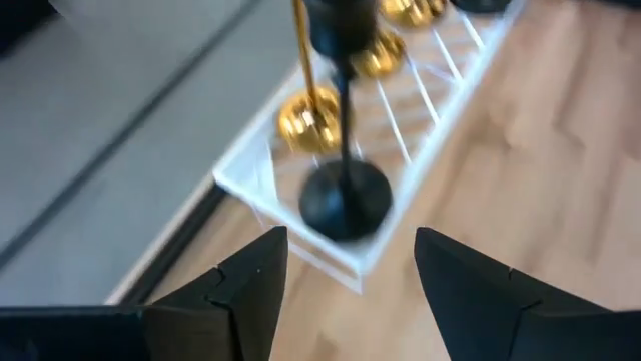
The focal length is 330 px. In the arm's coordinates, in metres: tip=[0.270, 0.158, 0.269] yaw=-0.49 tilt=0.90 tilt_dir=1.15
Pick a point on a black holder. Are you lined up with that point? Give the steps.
Black holder: at (346, 195)
Going straight down, the gripper lands at: (355, 338)
Offset right in the picture: about -0.003 m
Offset up in the picture: about 0.081 m
Picture right, in the arm's axes = (cos(yaw), sin(yaw)) = (cos(-0.49), sin(-0.49)) = (0.882, -0.471)
Picture up, in the arm's axes = (-sin(yaw), cos(yaw)) = (0.471, 0.882)
Move = offset right * picture right + offset up * picture up = -0.003 * (0.882, -0.471) + 0.081 * (0.471, 0.882) = (0.036, 0.073) m
Target = tip + move = (0.270, 0.158) + (0.036, 0.073) = (0.306, 0.231) m
Distance to move = sqrt(0.036^2 + 0.073^2) = 0.081 m
Lined up (within 0.02 m)? 0.081 >= 0.02, so no
